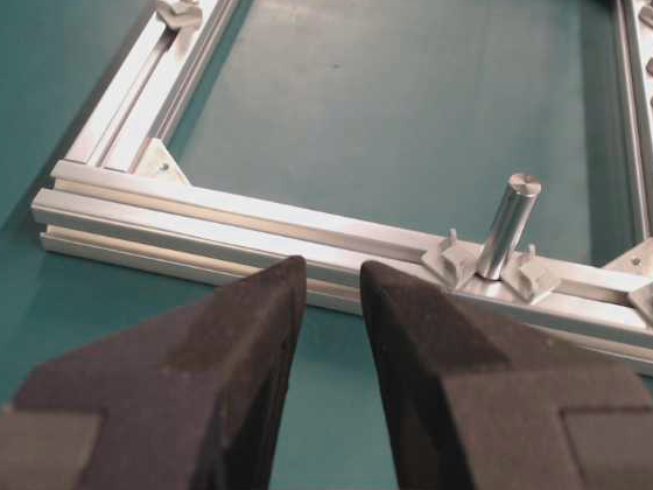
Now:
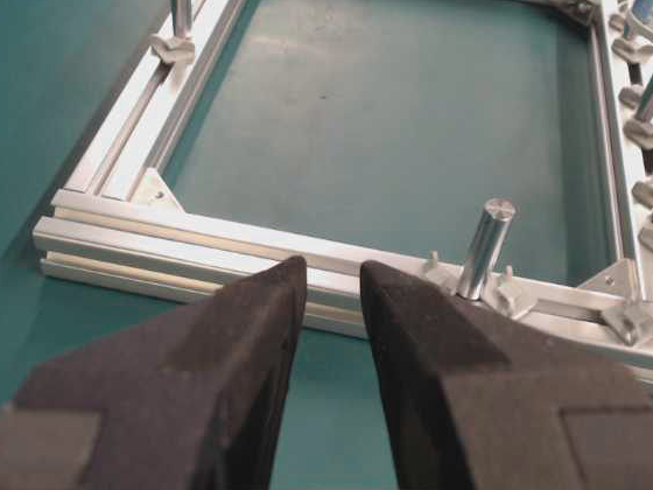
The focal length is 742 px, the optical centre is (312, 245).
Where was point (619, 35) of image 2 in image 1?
[646, 3]
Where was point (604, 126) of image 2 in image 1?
[630, 99]
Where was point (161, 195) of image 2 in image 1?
[166, 167]
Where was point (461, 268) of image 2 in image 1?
[481, 247]
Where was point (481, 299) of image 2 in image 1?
[501, 279]
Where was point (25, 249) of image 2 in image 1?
[24, 221]
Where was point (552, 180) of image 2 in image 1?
[574, 155]
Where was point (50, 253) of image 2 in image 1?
[50, 227]
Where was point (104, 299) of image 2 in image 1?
[105, 275]
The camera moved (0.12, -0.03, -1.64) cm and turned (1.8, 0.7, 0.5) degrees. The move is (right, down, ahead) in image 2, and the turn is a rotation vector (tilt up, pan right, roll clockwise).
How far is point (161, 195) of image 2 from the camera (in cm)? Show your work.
In image 1: (166, 167)
Lens distortion: small
With the camera's turn undone = (166, 167) rotated by (-1.8, -0.7, -0.5) degrees = (156, 192)
Shift in x = 156 - 161 = -5 px, too small to triangulate
Estimated depth ~ 35.9 cm
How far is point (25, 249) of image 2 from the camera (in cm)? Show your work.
In image 1: (24, 221)
Lens distortion: small
With the camera's turn undone = (24, 221) rotated by (-1.8, -0.7, -0.5) degrees = (14, 247)
Shift in x = 14 - 25 = -11 px
Pixels from centre = 14 - 312 = -298 px
Depth = (focal length * move right - pixels from centre * move ahead) / shift = (742 * 0.12 - (-298) * (-1.64)) / (-11) = (89.04 - 488.72) / (-11) = -399.68 / (-11) = 36.3 cm
